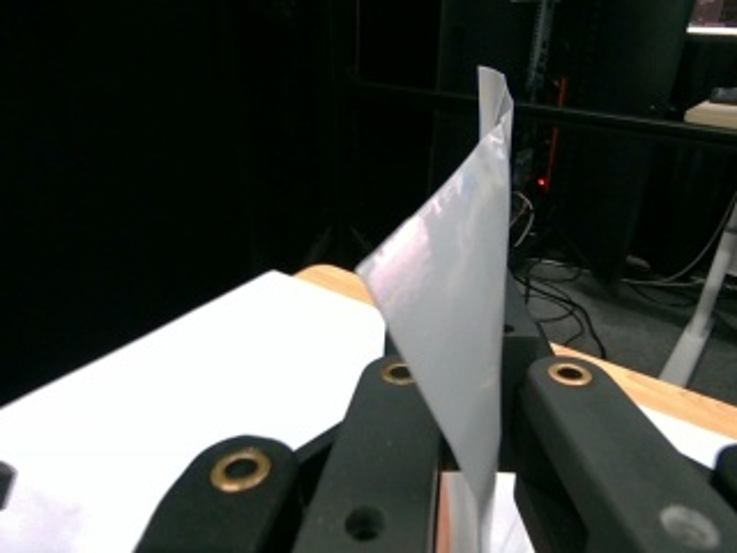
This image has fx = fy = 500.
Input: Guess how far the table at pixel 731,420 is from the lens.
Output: 39 cm.
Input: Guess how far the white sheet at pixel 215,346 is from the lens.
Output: 49 cm.
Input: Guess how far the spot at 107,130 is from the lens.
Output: 96 cm.
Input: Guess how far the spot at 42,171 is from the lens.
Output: 89 cm.
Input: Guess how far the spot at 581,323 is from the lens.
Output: 163 cm.
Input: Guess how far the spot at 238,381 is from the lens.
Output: 44 cm.
